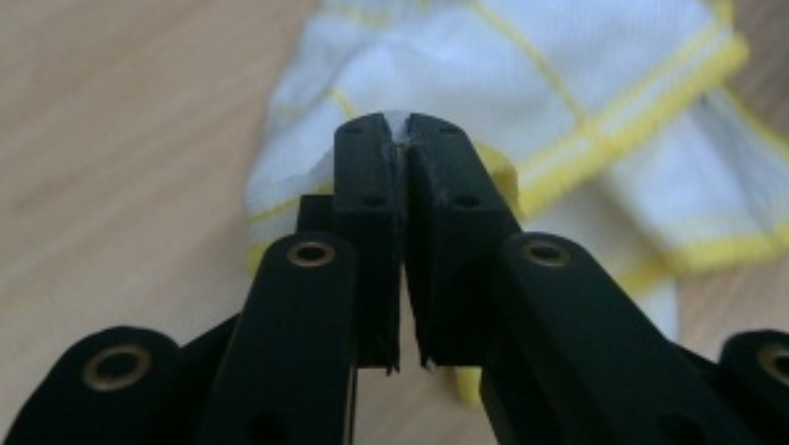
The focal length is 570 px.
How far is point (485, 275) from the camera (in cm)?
7.4
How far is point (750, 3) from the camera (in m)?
0.22
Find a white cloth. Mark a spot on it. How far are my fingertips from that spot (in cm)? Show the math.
Where the fingertips would meet: pixel (390, 183), depth: about 11.4 cm
White cloth: pixel (519, 27), depth: about 13.7 cm
Ahead = object depth - fingertip depth = 13.7 - 11.4 = 2.3 cm
Right of the fingertips: about 3.3 cm
Down from the fingertips: about -3.6 cm
Distance = sqrt(ahead^2 + right^2 + down^2) = sqrt(2.3^2 + 3.3^2 + (-3.6)^2) = 5.4 cm
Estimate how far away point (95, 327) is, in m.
0.17
